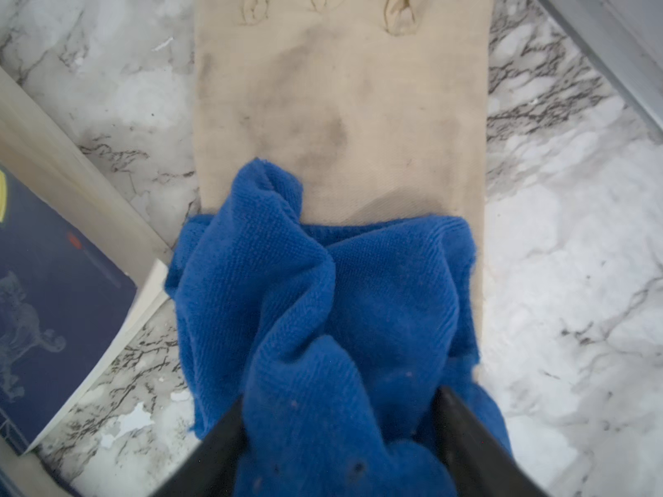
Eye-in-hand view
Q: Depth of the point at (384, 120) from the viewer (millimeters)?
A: Somewhere near 125 mm.
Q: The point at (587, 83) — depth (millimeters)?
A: 130 mm.
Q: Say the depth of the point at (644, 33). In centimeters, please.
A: Maybe 12.7 cm.
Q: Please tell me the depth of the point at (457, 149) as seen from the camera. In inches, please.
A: Maybe 5.0 in.
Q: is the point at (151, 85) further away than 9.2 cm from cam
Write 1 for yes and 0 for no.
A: 1
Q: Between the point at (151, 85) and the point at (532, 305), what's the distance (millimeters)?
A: Around 222 mm, point to point.
